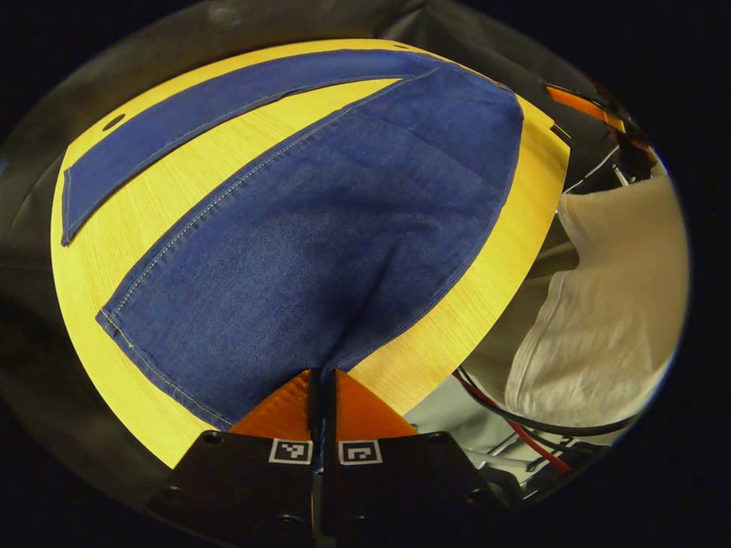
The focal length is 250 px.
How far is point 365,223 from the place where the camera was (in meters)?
0.16

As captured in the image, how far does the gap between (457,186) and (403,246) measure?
3.31 inches

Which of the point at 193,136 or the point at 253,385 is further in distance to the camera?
the point at 193,136

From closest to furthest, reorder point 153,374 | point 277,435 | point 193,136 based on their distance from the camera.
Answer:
point 277,435 → point 153,374 → point 193,136

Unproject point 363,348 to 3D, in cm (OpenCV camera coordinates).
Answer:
(0.0, 5.1, 14.1)

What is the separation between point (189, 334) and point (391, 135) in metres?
0.24

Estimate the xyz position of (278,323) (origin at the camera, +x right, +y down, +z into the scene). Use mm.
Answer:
(-51, 34, 134)

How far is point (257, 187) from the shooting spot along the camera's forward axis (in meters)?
0.15

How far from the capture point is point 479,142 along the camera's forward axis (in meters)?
0.21

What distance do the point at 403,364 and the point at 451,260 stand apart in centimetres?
8.6

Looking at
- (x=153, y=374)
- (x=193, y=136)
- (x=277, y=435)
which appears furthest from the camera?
(x=193, y=136)

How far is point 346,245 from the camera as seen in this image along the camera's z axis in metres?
0.15

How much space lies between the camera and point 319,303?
14.2 cm

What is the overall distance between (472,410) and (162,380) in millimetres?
1301

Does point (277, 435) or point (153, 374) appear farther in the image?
point (153, 374)

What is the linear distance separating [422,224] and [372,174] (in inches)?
2.27

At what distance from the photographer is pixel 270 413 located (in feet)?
0.27

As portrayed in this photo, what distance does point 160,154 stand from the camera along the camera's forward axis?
0.471 ft

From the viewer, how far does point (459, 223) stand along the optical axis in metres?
0.17

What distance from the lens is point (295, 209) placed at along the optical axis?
0.15 metres

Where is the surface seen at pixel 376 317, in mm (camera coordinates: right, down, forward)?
(7, 30, 147)

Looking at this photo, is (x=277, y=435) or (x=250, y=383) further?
(x=250, y=383)

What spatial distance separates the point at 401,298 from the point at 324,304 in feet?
0.16
